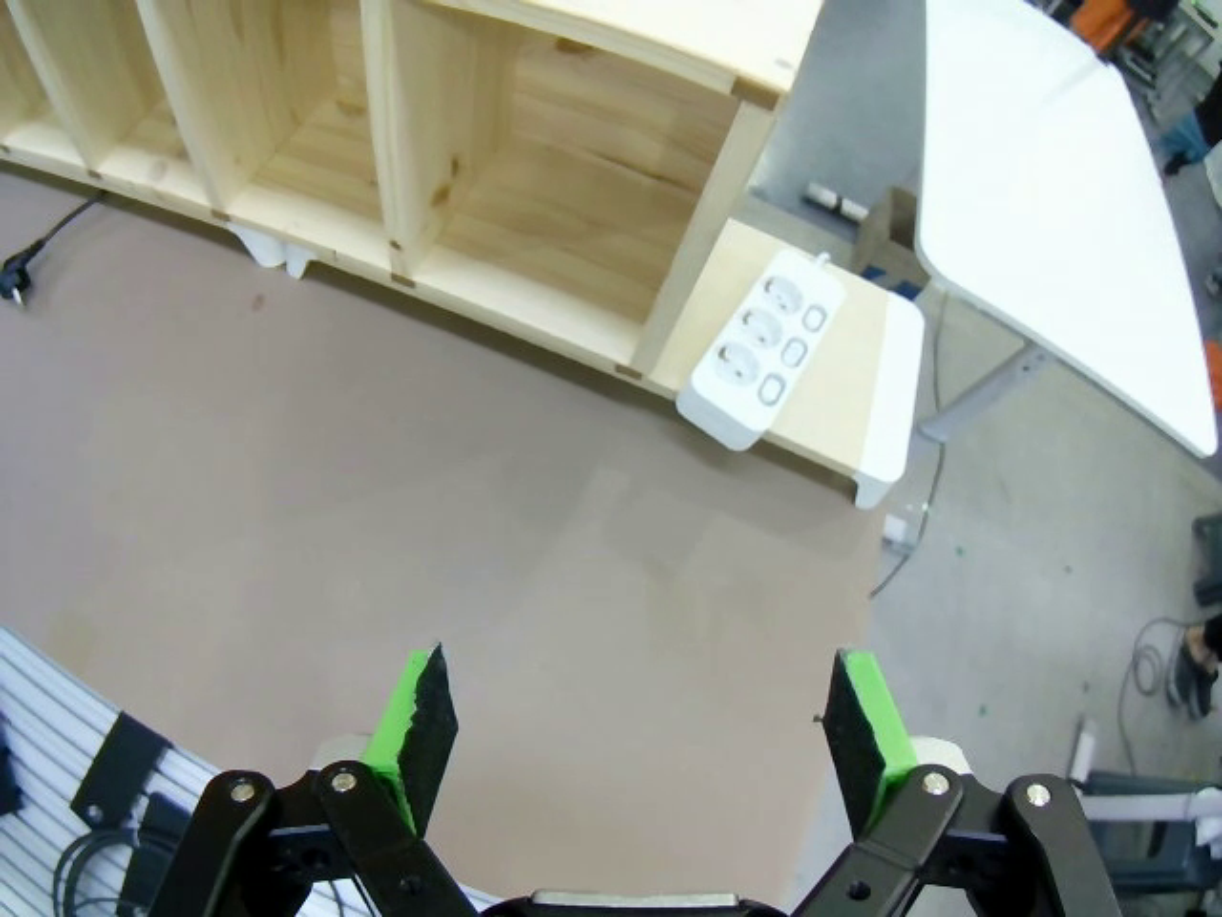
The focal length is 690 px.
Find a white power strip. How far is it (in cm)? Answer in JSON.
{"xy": [753, 363], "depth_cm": 50.6}
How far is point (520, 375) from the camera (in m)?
0.571
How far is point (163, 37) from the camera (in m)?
0.322
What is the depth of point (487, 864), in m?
0.436
